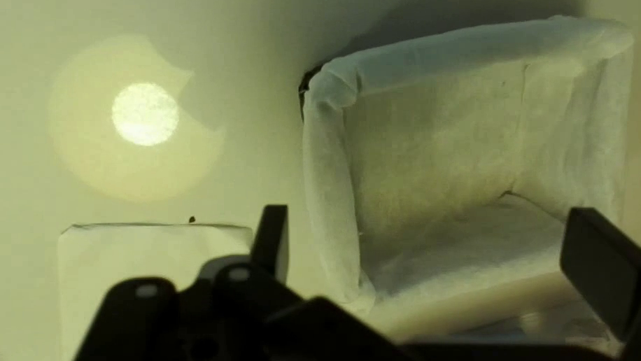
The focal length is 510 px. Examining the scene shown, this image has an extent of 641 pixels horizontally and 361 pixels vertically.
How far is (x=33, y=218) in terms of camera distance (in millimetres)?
324

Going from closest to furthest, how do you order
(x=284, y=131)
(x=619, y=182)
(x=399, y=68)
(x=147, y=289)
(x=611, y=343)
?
(x=147, y=289) < (x=399, y=68) < (x=619, y=182) < (x=284, y=131) < (x=611, y=343)

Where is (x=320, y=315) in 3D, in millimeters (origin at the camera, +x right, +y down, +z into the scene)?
(0, 24, 94)

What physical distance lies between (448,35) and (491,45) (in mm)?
23

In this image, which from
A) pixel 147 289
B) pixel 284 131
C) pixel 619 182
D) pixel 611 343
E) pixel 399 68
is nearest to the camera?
pixel 147 289

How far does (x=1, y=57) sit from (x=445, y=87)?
0.266 metres

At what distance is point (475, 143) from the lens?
35.5 cm

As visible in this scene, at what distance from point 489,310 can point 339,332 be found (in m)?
0.365

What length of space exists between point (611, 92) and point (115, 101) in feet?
0.931

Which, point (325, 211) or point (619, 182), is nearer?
point (325, 211)

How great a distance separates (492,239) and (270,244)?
0.752 ft

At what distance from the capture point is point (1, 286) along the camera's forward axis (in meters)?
0.334

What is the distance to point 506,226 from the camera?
0.336m

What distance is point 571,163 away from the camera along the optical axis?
31.1 centimetres

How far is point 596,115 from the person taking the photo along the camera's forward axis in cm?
28.6

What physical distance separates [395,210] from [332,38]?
12.6 centimetres

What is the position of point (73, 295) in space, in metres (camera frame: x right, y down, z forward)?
(-0.164, 0.076, 0.344)

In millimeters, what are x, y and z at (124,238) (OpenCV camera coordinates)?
(-128, 38, 338)

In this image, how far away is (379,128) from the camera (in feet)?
1.107

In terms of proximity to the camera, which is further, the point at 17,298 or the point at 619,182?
the point at 17,298

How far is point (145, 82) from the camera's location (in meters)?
0.311

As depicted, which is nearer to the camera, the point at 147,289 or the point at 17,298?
the point at 147,289

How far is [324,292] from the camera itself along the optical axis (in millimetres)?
383
